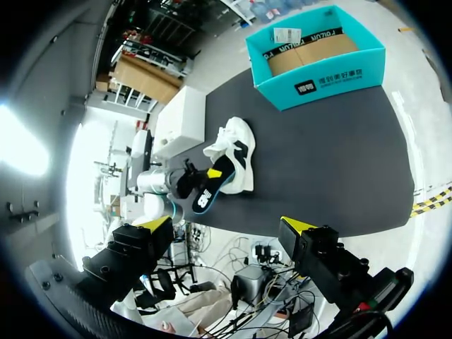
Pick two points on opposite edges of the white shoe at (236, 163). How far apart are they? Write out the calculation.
True span ≈ 24.6 cm
Opposite edges: (221, 127), (249, 191)
Span in the image = √((249 - 221)² + (191 - 127)²) = 70 px
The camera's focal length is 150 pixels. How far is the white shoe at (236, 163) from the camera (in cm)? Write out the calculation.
Distance = focal length × true span / span in the image = 150 × 24.6 / 70 = 52.7 cm
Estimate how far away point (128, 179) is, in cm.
222.6
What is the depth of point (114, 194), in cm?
344.5
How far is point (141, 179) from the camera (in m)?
0.553
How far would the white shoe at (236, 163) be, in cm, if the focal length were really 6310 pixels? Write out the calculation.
Distance = focal length × true span / span in the image = 6310 × 24.6 / 70 = 2217.5 cm
